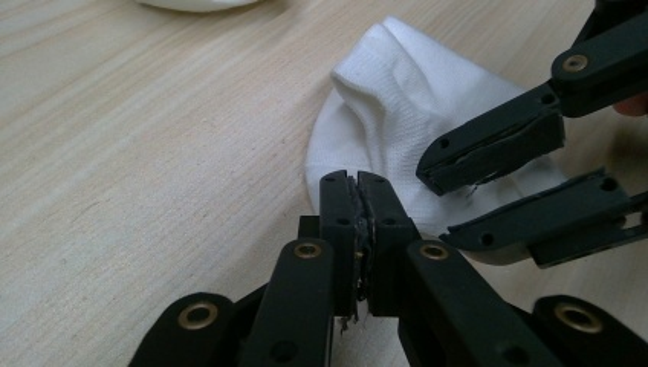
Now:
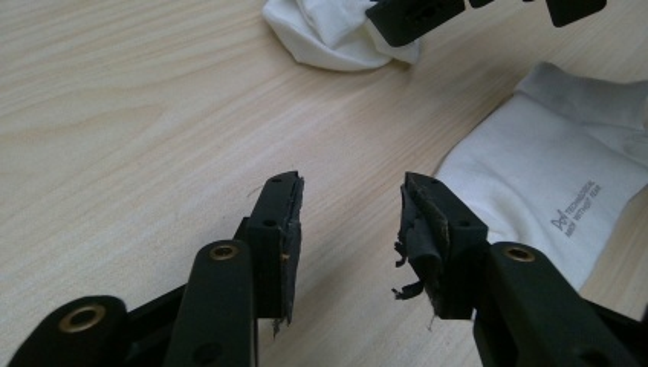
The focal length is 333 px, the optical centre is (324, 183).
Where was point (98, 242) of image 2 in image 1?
out of view
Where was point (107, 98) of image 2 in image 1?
out of view
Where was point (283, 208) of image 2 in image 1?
on the gripper
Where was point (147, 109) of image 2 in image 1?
out of view
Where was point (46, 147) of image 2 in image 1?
out of view
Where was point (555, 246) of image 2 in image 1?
hidden
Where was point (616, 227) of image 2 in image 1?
hidden
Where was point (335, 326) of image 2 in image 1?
out of view
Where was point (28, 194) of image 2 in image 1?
out of view
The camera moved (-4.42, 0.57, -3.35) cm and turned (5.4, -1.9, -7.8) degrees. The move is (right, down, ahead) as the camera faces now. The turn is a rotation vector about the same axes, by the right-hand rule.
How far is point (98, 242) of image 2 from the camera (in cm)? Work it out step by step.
In image 1: out of view, so can't triangulate
Depth by eye ≈ 11.7 cm
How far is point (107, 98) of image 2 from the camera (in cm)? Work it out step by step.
In image 1: out of view, so can't triangulate
Depth by eye ≈ 14.7 cm
